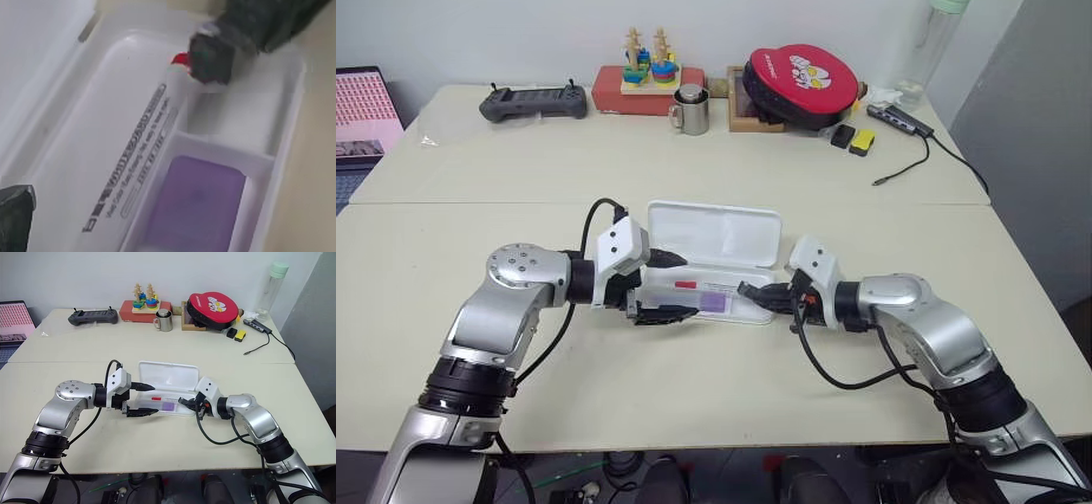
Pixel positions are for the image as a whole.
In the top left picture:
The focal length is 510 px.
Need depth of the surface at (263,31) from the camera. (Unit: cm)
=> 16.0
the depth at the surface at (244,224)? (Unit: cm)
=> 16.9
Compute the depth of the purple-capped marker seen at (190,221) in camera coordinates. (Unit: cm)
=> 16.3
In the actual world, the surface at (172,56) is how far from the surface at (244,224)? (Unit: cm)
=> 8.2
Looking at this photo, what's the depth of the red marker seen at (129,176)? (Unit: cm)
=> 17.6
